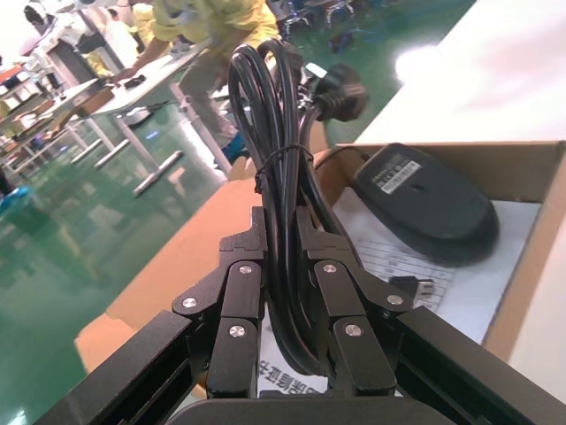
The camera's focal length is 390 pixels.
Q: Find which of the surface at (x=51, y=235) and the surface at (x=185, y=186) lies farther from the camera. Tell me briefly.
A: My answer is the surface at (x=51, y=235).
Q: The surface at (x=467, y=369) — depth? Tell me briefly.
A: Around 0.08 m.
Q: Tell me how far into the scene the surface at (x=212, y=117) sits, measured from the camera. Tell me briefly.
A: I'd say 2.08 m.
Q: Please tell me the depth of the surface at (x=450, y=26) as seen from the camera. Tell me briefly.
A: 2.25 m or so.
